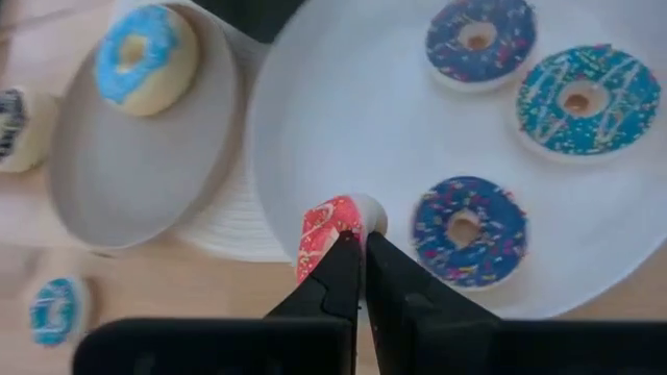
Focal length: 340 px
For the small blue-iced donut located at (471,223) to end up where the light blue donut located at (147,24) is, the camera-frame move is 18.9 cm to the left, 13.1 cm up and 9.9 cm forward.
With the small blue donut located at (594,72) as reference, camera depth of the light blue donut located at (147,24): farther.
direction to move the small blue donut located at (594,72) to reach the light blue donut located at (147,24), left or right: left
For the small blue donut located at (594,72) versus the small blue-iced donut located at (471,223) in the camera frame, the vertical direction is up.
